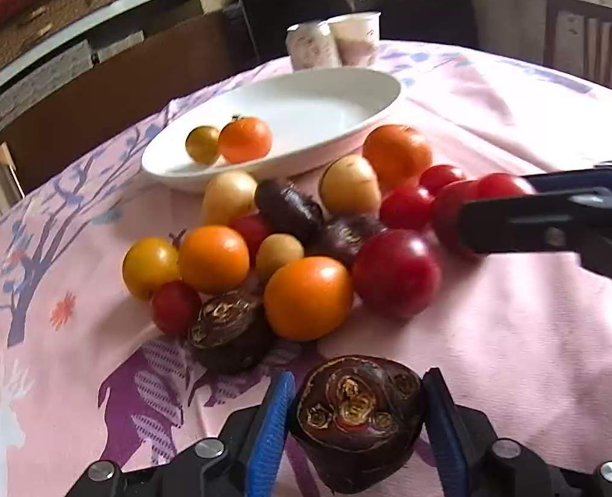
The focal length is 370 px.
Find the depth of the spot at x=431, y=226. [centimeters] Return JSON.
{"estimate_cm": 19.0}
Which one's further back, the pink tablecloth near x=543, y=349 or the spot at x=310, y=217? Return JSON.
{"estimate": "spot at x=310, y=217"}
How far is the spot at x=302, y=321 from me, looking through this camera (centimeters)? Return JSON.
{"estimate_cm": 14.8}
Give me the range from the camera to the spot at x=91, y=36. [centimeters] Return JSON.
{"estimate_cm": 92.9}
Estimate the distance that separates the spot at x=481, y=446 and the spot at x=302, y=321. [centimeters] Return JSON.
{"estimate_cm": 9.0}
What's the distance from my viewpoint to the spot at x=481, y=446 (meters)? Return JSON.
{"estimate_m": 0.070}
